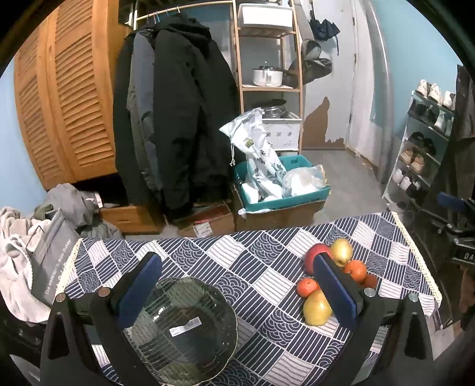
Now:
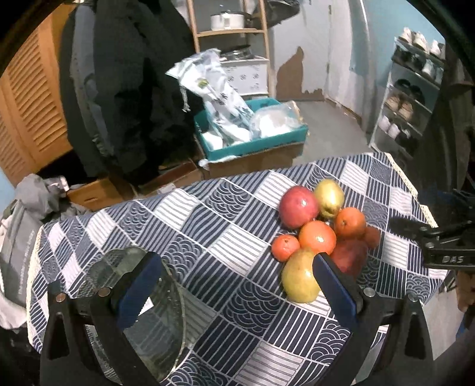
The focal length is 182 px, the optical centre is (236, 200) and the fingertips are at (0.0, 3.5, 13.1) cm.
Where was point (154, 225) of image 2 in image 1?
[206, 262]
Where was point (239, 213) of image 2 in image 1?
[274, 259]
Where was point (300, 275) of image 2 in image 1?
[316, 306]
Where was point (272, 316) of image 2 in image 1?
[294, 335]
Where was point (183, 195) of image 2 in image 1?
[231, 241]
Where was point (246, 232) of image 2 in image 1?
[279, 274]
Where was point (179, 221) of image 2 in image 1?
[228, 262]
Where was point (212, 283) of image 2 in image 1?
[253, 309]
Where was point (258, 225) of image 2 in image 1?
[287, 270]
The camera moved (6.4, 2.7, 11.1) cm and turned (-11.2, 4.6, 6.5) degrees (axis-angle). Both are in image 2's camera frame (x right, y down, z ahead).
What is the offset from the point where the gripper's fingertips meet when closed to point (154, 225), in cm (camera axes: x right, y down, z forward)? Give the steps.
Same point in image 1: (206, 262)
Lens distortion: too large to triangulate
Depth by eye ≈ 32.7 cm
Right of the camera ≈ -15.8 cm
Down from the camera ≈ 5.0 cm
From the fingertips = (right, down, depth) − fingertips = (-15.8, 5.0, 32.7) − (0.0, 3.5, 13.1) = (-15.8, 1.5, 19.6) cm
Between the fingers? no
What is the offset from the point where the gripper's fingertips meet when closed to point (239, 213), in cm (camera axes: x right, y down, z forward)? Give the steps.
Same point in image 1: (274, 259)
Lens distortion: too large to triangulate
Depth by eye ≈ 34.1 cm
Right of the camera = (x − centre x) × depth ÷ focal length = (239 − 236) × 34.1 ÷ 182 = 0.6 cm
Down from the camera = (y − centre y) × depth ÷ focal length = (213 − 200) × 34.1 ÷ 182 = 2.4 cm
From the fingertips = (right, down, depth) − fingertips = (0.6, 2.4, 34.1) − (0.0, 3.5, 13.1) = (0.6, -1.1, 21.0) cm
Between the fingers? no
